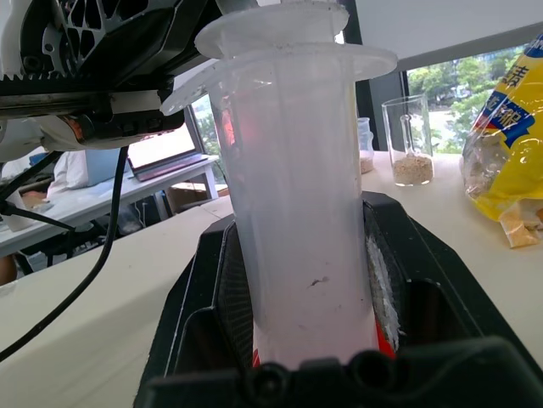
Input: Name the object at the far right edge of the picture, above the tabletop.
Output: a yellow plastic bag
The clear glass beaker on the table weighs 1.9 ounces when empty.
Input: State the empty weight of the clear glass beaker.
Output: 1.9 ounces
Input: From the camera, how far is the syringe barrel at pixel (302,212)?
Output: The estimated depth of the syringe barrel at pixel (302,212) from the camera is 3 inches.
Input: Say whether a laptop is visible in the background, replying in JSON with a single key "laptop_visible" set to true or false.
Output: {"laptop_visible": true}
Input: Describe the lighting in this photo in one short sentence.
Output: Daylight comes through the windows, leaving the outdoor greenery bright and the nearby gripper dark.
